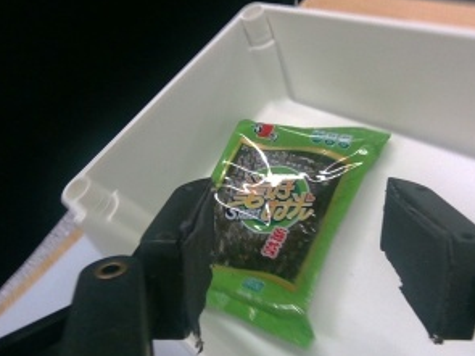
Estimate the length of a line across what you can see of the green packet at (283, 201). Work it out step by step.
Real size ~ 13.1 cm
Edge pixels: (240, 318), (310, 129)
Apparent size = sqrt((310 - 240)**2 + (318 - 129)**2) = 202 px
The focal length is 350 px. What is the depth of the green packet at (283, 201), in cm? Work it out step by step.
Depth = focal length * real size / apparent size = 350 * 13.1 / 202 = 22.7 cm
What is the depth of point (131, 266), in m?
0.07
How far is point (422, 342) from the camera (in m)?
0.18
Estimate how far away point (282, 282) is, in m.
0.20
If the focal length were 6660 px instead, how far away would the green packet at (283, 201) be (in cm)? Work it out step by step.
Depth = focal length * real size / apparent size = 6660 * 13.1 / 202 = 431.9 cm
